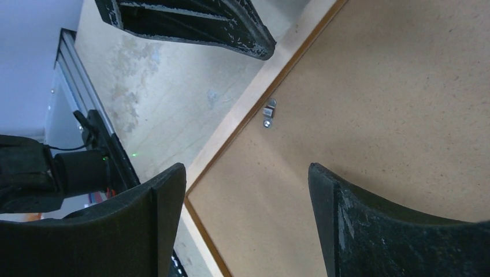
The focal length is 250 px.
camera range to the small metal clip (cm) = 18.3
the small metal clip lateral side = right
